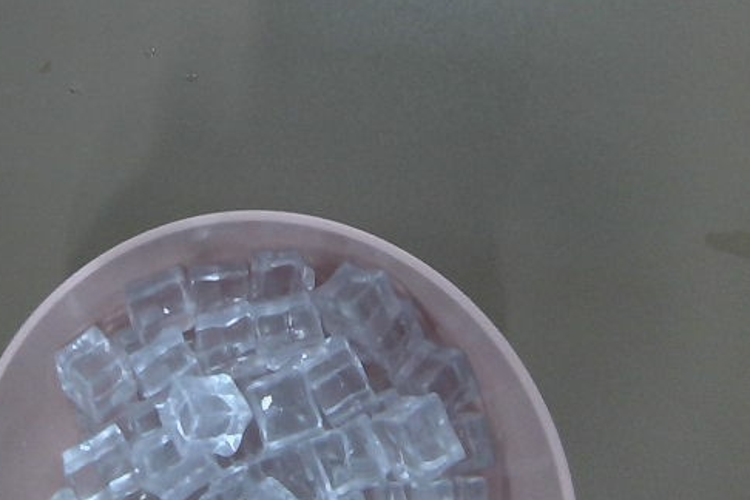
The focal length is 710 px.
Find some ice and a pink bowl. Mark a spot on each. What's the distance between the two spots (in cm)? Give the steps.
Ice: pixel (206, 411), depth ~ 26.1 cm
Pink bowl: pixel (20, 431), depth ~ 26.6 cm
Difference in the image plane ~ 7.0 cm
Depth difference = 26.6 - 26.1 = 0.5 cm
Distance = sqrt(difference in the image plane**2 + depth difference**2) = sqrt(7.0**2 + 0.5**2) = 7.0 cm
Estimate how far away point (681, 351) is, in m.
0.308
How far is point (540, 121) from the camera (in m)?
0.328
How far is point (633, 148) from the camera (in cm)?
32.1
